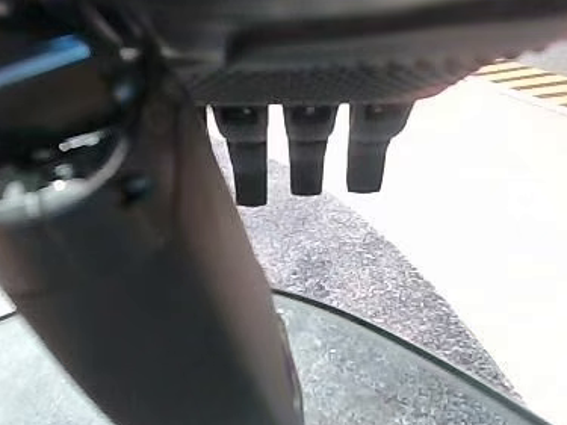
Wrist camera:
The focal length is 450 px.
<question>Give me the depth of the spot at pixel x=298, y=12.</question>
<answer>Roughly 2.0 inches.</answer>
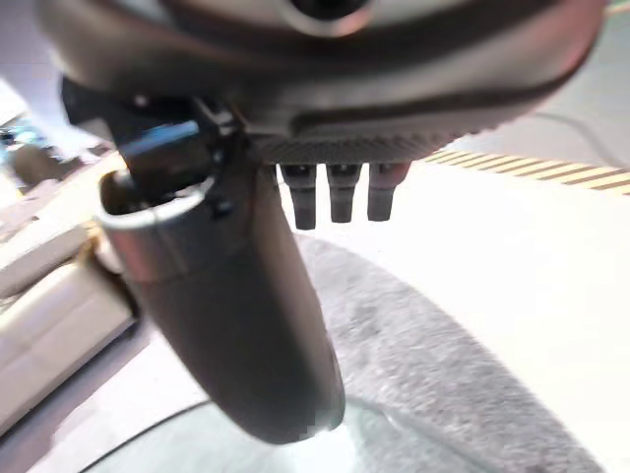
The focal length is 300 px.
<question>Give me the depth of the spot at pixel x=298, y=113.</question>
<answer>Roughly 1.9 inches.</answer>
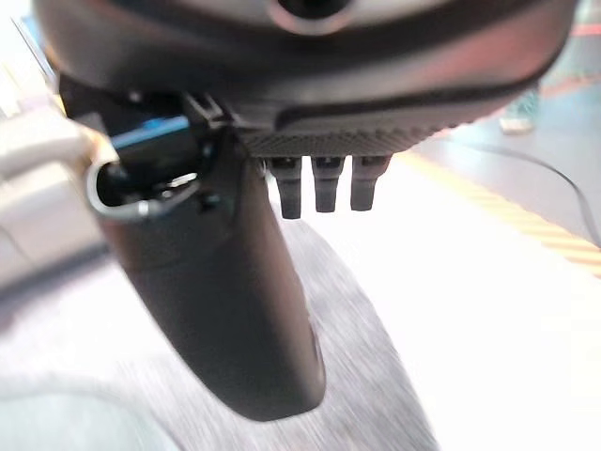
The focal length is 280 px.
<question>Give me the depth of the spot at pixel x=111, y=82.</question>
<answer>Roughly 1.9 inches.</answer>
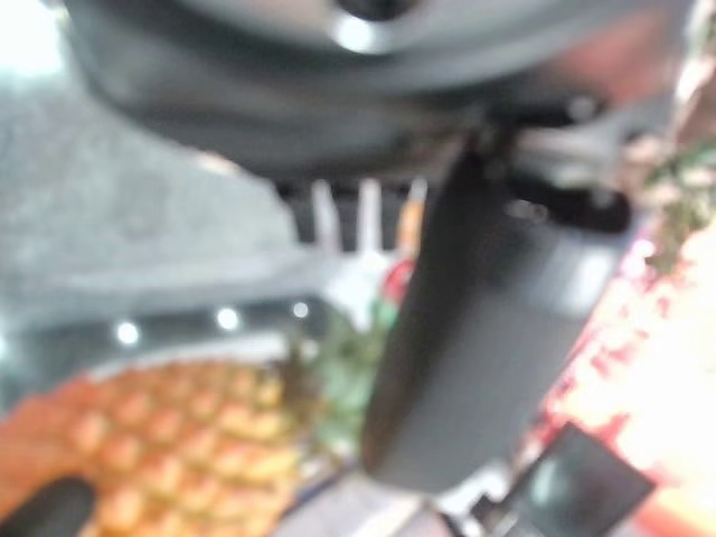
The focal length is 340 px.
<question>Give me the depth of the spot at pixel x=396, y=165.</question>
<answer>Roughly 2.7 inches.</answer>
